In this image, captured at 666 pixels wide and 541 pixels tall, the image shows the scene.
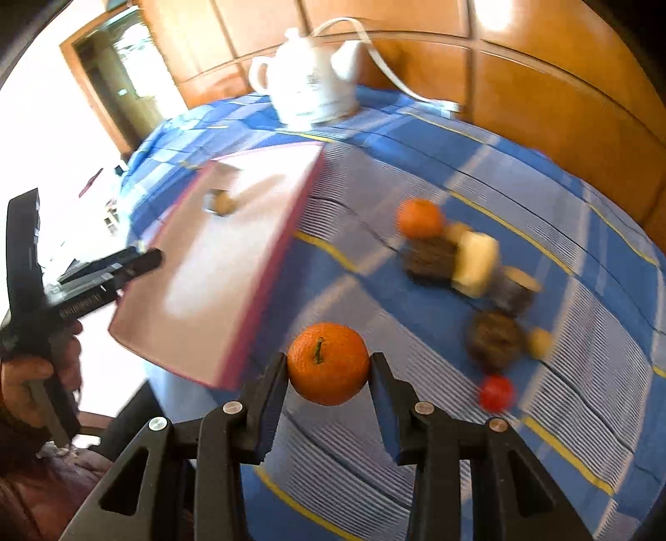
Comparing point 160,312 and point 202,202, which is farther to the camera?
point 202,202

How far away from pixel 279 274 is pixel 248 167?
218 mm

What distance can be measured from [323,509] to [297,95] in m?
0.501

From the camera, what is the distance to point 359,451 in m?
0.136

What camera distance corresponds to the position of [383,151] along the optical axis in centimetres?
29.5

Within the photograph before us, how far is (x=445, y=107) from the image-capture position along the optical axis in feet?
1.073

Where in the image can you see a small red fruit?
[495,393]

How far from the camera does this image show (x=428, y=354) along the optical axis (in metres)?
0.172

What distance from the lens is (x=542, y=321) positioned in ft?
0.524

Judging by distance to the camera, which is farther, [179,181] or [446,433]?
[179,181]

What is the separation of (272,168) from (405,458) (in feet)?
1.163

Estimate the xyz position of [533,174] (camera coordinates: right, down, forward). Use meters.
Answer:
(0.280, -0.159, 0.238)

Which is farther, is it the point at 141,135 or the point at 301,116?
the point at 141,135

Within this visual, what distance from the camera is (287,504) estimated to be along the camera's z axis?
12.2 centimetres

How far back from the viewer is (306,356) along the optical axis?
10.5 cm

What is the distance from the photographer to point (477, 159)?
0.877 ft

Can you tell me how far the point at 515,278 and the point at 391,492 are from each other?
0.168m

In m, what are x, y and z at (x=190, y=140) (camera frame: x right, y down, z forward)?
(-0.384, -0.417, 0.548)

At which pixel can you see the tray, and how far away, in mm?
(274,266), 214 mm
